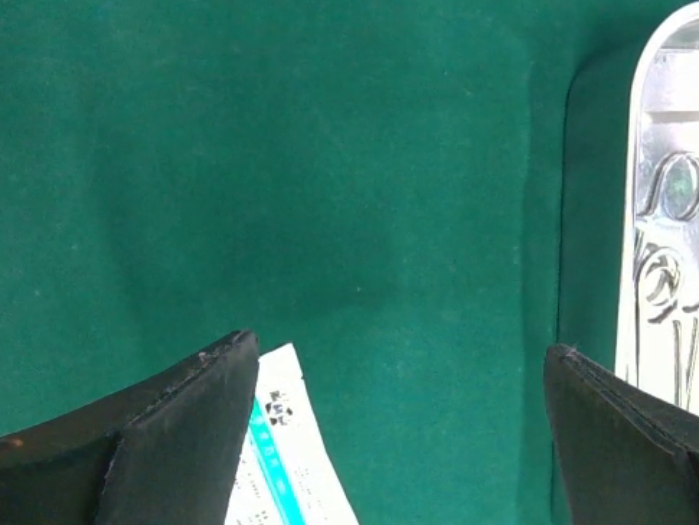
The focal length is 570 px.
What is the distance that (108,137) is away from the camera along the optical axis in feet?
0.56

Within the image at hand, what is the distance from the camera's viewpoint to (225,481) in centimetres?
12.6

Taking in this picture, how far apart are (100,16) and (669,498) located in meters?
0.18

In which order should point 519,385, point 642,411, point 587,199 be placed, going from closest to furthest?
point 642,411, point 587,199, point 519,385

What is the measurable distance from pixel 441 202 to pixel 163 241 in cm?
9.4

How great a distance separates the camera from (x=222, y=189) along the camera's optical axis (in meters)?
0.18

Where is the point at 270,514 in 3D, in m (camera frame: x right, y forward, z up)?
(-0.029, 0.205, -0.092)

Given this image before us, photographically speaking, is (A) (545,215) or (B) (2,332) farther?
(A) (545,215)

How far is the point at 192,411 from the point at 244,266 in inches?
3.34

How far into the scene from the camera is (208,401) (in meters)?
0.12

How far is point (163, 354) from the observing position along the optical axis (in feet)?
0.61

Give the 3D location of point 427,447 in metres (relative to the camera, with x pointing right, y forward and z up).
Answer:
(0.031, 0.219, -0.073)

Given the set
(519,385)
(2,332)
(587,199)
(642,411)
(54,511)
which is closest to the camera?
(54,511)

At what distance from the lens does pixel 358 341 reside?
0.663 feet

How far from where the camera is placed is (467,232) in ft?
0.67

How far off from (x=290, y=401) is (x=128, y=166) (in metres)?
0.09

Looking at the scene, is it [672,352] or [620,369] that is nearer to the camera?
[620,369]

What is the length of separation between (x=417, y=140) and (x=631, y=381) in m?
0.15

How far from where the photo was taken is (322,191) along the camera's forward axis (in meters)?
0.19

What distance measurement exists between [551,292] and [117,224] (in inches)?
6.24

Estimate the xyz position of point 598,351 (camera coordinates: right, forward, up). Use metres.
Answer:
(0.091, 0.198, -0.032)

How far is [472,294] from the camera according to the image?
21.1 centimetres

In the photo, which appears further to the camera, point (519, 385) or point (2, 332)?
point (519, 385)
